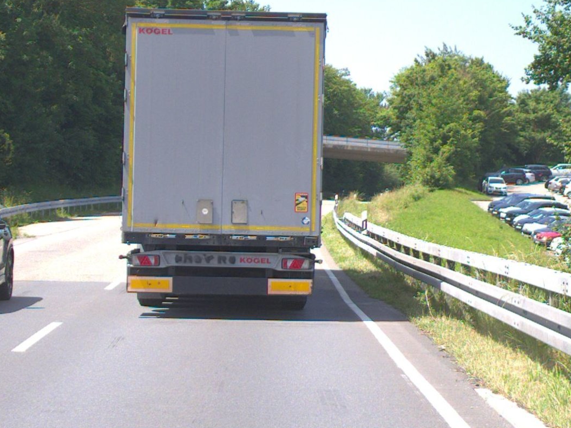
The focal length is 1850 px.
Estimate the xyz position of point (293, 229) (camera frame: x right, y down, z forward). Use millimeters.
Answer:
(96, 191, 22948)

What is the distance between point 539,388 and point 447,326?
8.54 m

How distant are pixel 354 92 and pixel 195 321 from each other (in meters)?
3.44

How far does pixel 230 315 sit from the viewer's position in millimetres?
23645

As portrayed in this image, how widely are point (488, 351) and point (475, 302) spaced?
6912 millimetres

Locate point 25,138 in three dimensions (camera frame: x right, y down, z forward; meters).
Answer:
(-10.40, -2.98, 74.29)

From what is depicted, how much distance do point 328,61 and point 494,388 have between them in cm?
860

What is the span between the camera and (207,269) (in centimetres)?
2375

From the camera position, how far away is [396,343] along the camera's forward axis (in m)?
19.7

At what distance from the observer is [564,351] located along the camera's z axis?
15860mm

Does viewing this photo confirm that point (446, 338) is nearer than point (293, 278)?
Yes

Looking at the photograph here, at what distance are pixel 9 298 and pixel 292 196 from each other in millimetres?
4729

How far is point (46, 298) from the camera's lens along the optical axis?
2626 centimetres

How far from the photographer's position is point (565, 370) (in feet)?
49.8

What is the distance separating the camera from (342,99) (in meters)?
23.1

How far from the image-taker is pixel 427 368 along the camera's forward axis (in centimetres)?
1675

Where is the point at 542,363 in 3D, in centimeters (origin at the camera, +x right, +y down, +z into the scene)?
(217, 126, 1565)

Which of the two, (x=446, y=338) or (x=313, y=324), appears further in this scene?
(x=313, y=324)

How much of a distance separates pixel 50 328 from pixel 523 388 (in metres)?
8.00

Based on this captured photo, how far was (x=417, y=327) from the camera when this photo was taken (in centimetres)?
2208
